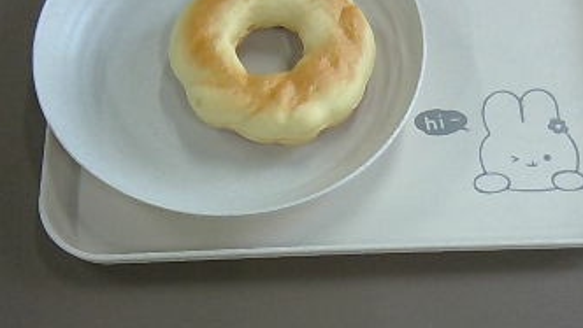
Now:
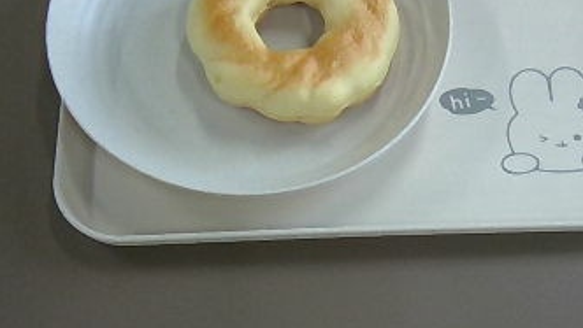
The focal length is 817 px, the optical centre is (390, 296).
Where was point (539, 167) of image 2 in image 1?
[511, 186]
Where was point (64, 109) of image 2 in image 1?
[49, 131]
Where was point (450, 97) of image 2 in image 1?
[425, 118]
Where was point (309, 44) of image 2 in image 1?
[288, 68]
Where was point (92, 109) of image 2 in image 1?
[76, 131]
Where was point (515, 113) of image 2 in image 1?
[487, 133]
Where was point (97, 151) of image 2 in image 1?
[81, 172]
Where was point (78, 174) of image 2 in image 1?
[63, 194]
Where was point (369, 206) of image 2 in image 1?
[345, 224]
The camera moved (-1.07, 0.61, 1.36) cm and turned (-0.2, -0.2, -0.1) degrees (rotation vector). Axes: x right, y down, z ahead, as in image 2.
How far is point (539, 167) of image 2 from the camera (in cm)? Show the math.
In image 1: (511, 186)
Lens distortion: small
With the camera's turn undone = (511, 186) rotated by (0.2, 0.2, 0.1) degrees = (514, 183)
Disparity in x = 514 - 539 = -25 px
Pixels from centre = 514 - 390 = 124 px
Depth = (focal length · move right - pixels from centre · move ahead) / disparity = (817 · (-1.07) - 124 · 1.36) / (-25) = (-874.19 - 168.64) / (-25) = -1042.83 / (-25) = 41.7 cm
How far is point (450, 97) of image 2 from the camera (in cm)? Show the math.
In image 1: (425, 118)
Lens distortion: small
With the camera's turn undone = (425, 118) rotated by (0.2, 0.2, 0.1) degrees = (428, 115)
Disparity in x = 428 - 450 = -22 px
Pixels from centre = 428 - 390 = 38 px
Depth = (focal length · move right - pixels from centre · move ahead) / disparity = (817 · (-1.07) - 38 · 1.36) / (-22) = (-874.19 - 51.68) / (-22) = -925.87 / (-22) = 42.1 cm
